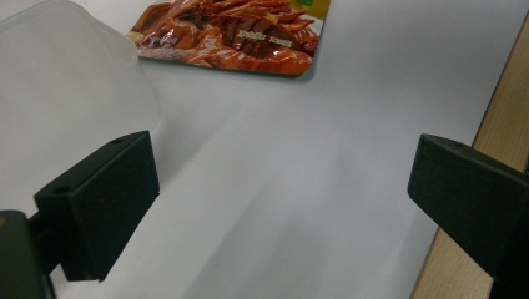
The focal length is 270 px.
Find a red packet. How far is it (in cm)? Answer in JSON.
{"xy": [230, 33], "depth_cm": 21.7}
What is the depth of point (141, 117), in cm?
17.4
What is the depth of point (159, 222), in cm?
14.6
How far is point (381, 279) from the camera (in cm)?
12.1
